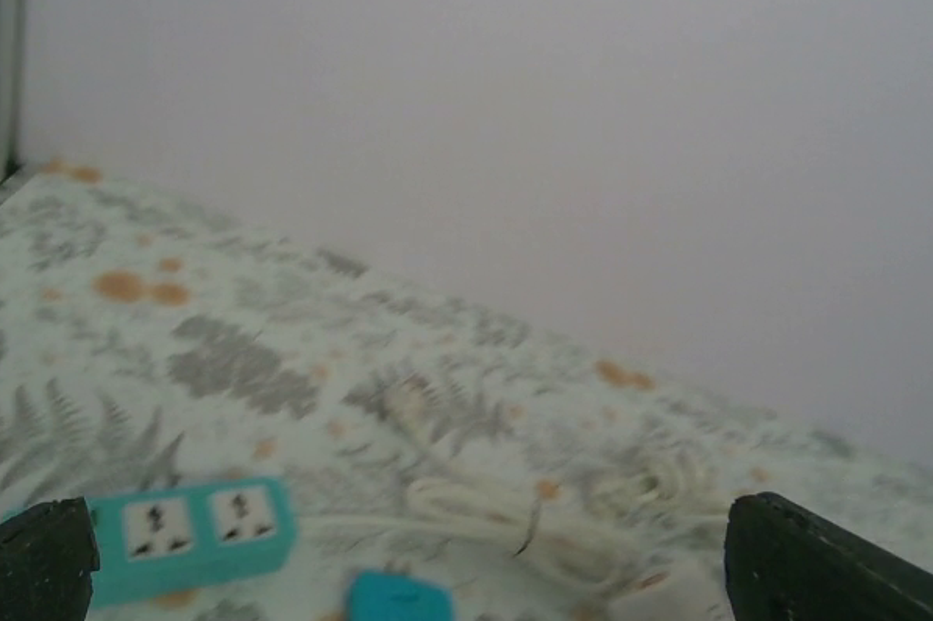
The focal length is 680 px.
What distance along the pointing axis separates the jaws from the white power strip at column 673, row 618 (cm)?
23 cm in the pointing direction.
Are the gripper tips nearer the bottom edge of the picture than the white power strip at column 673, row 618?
No.
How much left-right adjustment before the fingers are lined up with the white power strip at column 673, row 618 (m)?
Best guess: 0.17 m right.
